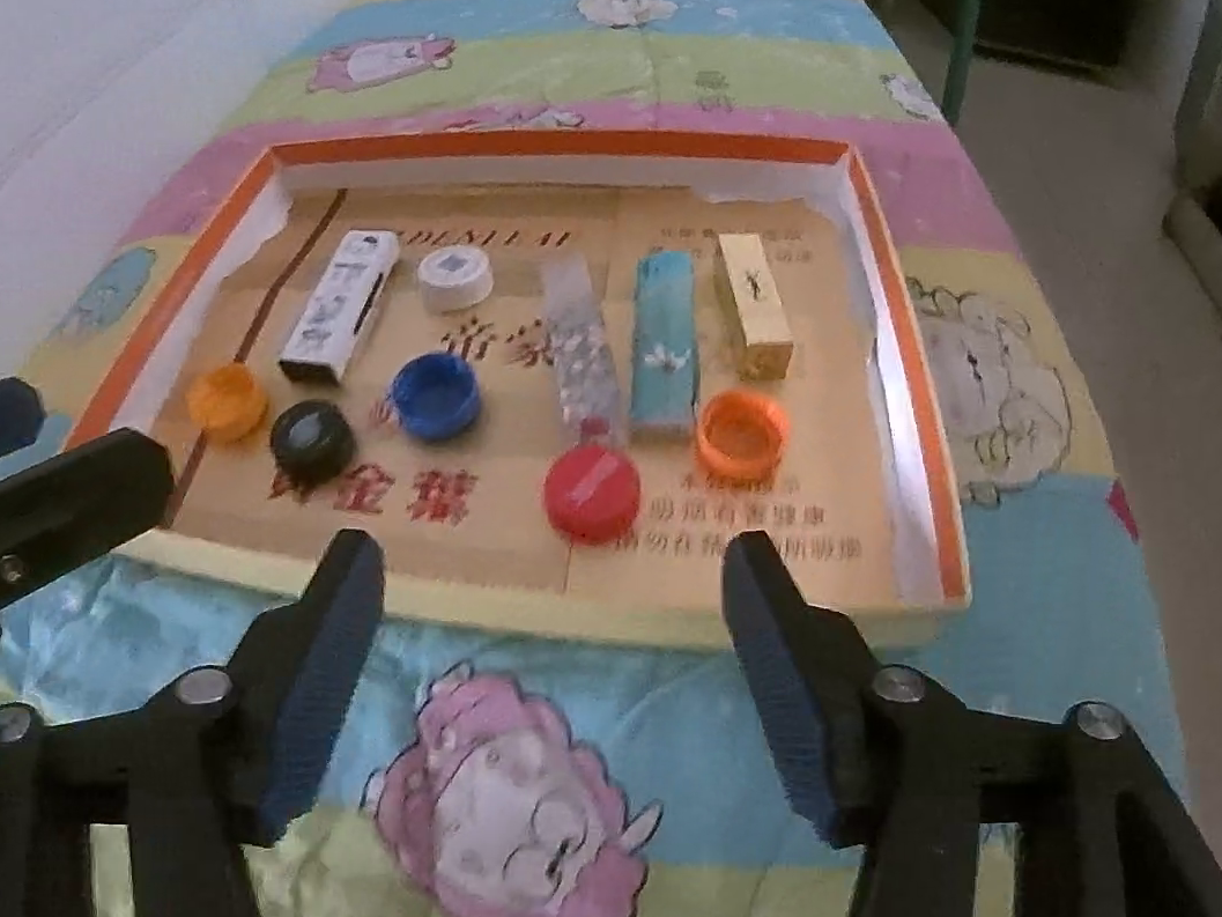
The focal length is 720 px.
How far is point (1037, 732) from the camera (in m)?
0.064
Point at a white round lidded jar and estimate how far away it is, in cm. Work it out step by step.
Location: (457, 275)
Edges: (418, 285), (491, 271)
Size in pixels = sqrt((491 - 418)**2 + (285 - 271)**2) = 74 px
True size ~ 2.9 cm
Depth = focal length * true size / size in pixels = 720 * 2.9 / 74 = 28.2 cm
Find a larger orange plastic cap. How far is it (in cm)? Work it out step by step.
Location: (742, 431)
Edges: (696, 427), (785, 450)
Size in pixels = sqrt((785 - 696)**2 + (450 - 427)**2) = 92 px
True size ~ 3.0 cm
Depth = focal length * true size / size in pixels = 720 * 3.0 / 92 = 23.5 cm
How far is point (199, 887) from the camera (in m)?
0.044
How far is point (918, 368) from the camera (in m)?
0.213
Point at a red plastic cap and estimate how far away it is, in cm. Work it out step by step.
Location: (592, 493)
Edges: (591, 439), (591, 546)
Size in pixels = 546 - 439 = 107 px
True size ~ 3.3 cm
Depth = focal length * true size / size in pixels = 720 * 3.3 / 107 = 22.2 cm
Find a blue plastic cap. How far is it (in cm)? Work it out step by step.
Location: (434, 397)
Edges: (404, 431), (470, 365)
Size in pixels = sqrt((470 - 404)**2 + (431 - 365)**2) = 93 px
True size ~ 3.3 cm
Depth = focal length * true size / size in pixels = 720 * 3.3 / 93 = 25.5 cm
